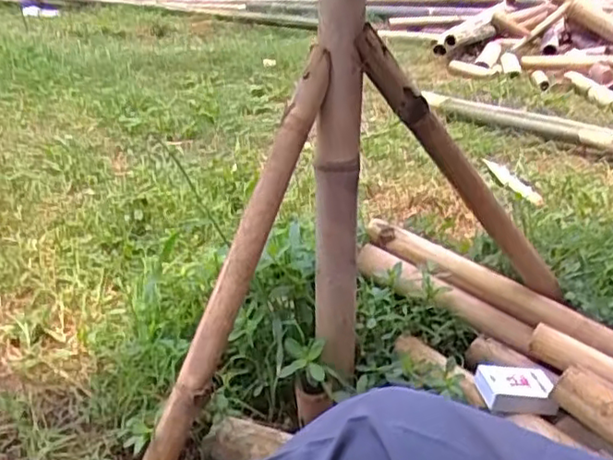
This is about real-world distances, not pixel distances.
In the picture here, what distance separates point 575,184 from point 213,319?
39.68 inches

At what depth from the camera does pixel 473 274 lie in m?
1.027

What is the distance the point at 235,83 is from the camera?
6.693 ft

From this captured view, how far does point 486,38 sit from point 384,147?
1054 millimetres

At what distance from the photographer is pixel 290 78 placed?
85.36 inches

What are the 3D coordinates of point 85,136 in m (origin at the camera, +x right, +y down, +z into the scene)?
(-0.568, -0.241, 1.650)

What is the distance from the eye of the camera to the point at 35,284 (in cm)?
105.0

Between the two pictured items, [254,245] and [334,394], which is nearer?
[254,245]

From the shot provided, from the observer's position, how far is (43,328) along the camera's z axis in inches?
37.56

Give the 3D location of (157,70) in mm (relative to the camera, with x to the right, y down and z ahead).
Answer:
(-520, -556, 2240)

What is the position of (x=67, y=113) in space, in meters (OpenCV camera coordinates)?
(-0.697, -0.341, 1.875)

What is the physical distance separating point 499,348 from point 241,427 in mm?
417

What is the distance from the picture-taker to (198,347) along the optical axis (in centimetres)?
74.7

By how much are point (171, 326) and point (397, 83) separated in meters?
0.471

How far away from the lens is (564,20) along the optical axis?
7.833 feet

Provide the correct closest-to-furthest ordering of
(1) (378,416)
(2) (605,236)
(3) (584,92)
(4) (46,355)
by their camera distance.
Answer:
(1) (378,416) → (4) (46,355) → (2) (605,236) → (3) (584,92)

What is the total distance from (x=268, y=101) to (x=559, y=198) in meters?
0.926

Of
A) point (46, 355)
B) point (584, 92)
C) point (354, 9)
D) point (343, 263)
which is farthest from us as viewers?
point (584, 92)

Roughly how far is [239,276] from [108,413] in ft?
0.911

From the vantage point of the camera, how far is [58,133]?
1.699 metres

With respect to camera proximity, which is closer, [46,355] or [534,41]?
[46,355]

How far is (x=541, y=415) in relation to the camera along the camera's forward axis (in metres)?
0.845

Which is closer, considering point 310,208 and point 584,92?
point 310,208
